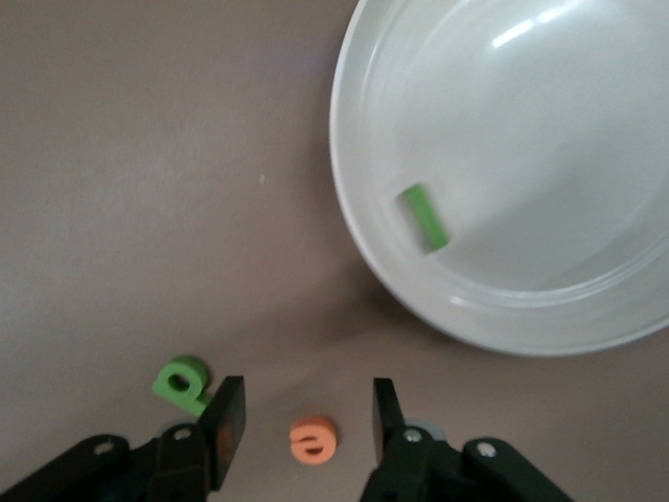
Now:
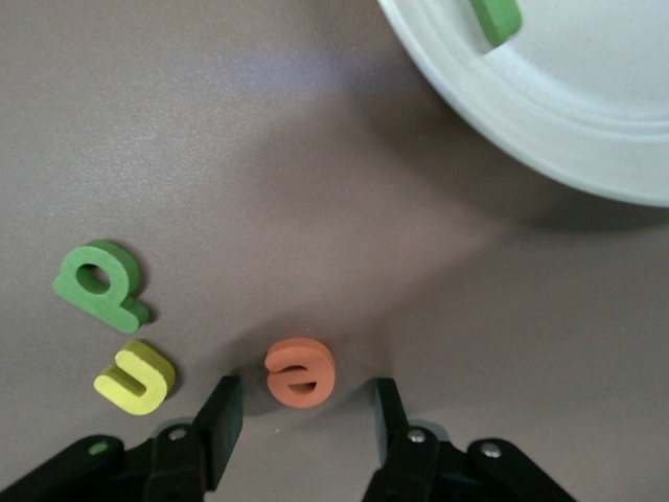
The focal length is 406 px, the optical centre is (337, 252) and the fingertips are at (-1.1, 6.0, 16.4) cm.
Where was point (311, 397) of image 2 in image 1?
[319, 457]
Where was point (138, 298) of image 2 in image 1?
[205, 392]
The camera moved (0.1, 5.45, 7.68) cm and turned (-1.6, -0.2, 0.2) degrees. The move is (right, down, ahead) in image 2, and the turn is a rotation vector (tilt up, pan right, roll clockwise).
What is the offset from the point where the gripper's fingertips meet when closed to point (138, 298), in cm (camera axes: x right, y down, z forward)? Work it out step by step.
Match in image 1: (205, 392)
Lens distortion: small
With the camera's turn undone = (205, 392) rotated by (1.6, 0.2, -0.2) degrees = (208, 380)
Shift in y = 380 - 298 = 82 px
Pixels from centre = 380 - 252 = 128 px
Depth = (focal length * move down - pixels from centre * move ahead) / shift = (406 * 5.45 - 128 * 7.68) / 82 = (2212.7 - 983.04) / 82 = 1229.66 / 82 = 15.0 cm
Right of the camera = (x - centre x) * depth / focal length = (138 - 337) * 15.0 / 406 = -7.4 cm
Down from the camera = (y - centre y) * depth / focal length = (298 - 252) * 15.0 / 406 = 1.7 cm
From the fingertips = (right, down, depth) - fingertips = (-7.4, 1.7, 15.0) - (-1.1, 6.0, 16.4) = (-6.3, -4.3, -1.4) cm
Would closing now pinch that exact spot? no
